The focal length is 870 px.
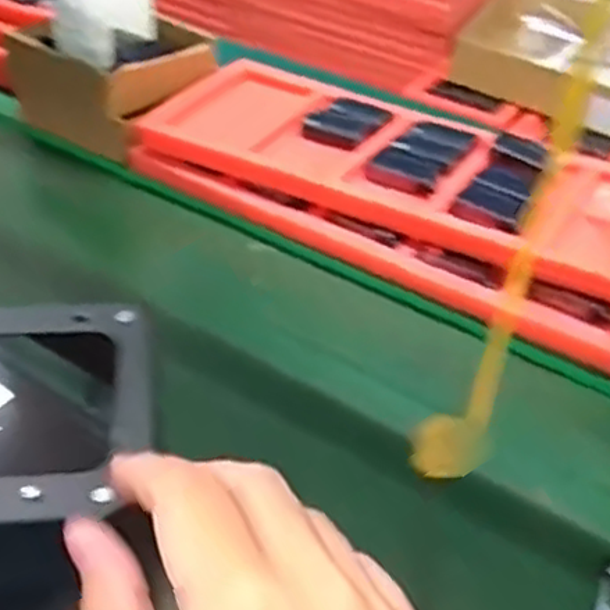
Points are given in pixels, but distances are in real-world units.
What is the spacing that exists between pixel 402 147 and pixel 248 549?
767 millimetres

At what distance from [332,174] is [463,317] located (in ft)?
0.687

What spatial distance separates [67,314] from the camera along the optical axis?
0.346 m

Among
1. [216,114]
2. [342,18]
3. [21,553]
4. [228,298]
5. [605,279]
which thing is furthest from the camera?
[342,18]

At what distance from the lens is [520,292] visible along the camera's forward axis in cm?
79.5

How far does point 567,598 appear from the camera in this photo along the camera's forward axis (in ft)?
1.840

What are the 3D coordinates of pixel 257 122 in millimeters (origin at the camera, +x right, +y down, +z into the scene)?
(-57, -215, 1049)

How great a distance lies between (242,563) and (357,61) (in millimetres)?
2173

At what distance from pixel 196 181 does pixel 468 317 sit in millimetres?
322

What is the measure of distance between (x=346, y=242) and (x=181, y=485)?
0.641m

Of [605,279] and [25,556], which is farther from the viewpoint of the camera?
[605,279]

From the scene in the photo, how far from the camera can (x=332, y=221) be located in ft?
2.876

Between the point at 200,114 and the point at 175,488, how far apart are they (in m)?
0.802

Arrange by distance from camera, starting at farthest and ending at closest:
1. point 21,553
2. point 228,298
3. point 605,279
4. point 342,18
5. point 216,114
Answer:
point 342,18 → point 216,114 → point 228,298 → point 605,279 → point 21,553

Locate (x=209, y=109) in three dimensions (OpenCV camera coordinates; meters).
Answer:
(-0.110, -0.222, 1.004)

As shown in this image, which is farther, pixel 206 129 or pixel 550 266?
pixel 206 129

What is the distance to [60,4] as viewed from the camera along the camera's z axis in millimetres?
1104

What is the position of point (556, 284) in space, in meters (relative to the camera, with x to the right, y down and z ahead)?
(0.226, -0.018, 0.797)

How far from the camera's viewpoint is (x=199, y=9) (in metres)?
2.196

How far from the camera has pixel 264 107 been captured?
1.062m

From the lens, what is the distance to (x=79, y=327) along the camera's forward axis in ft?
1.128

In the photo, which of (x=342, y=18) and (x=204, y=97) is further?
(x=342, y=18)

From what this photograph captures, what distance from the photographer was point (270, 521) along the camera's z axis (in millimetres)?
220
